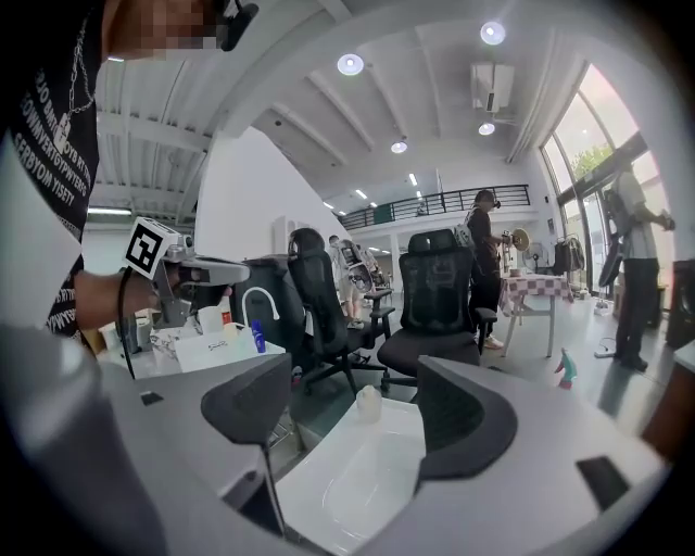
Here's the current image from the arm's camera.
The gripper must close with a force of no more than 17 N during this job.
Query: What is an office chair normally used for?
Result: An office chair is normally used for sitting at a desk while working.
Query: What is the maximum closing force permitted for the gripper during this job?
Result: The maximum permitted closing force is 17 N.
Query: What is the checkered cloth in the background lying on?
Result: The checkered cloth is lying on a table.
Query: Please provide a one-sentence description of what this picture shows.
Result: A wide-angle view from a gripper shows a bright, high-ceilinged indoor space with black office chairs, a white basin-like object, tables and several people, some of whom are standing in the background.
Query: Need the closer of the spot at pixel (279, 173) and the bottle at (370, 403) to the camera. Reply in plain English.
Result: Looks like the bottle at (370, 403).
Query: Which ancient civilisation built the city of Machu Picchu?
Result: Machu Picchu was built by the Inca civilisation.
